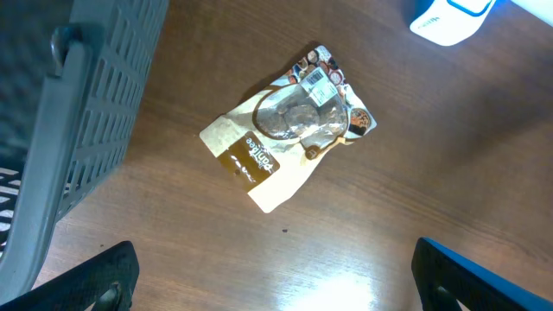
Pixel (46, 195) sits 151mm from the camera.
Measured from the camera, pixel (330, 94) is 423mm away.
The depth of pixel (280, 19) is 423mm.
